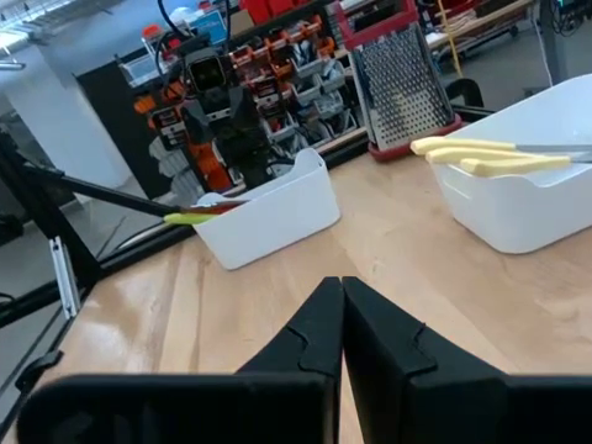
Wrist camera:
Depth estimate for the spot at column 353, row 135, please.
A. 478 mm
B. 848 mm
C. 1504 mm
B
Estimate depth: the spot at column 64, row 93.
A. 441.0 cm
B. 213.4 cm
A
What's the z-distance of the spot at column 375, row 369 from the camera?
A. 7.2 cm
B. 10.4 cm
A
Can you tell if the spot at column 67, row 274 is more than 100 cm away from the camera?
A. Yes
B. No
B
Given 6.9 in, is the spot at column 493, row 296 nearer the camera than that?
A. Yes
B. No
B
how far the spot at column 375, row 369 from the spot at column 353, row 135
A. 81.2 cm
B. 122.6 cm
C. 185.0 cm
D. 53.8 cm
A
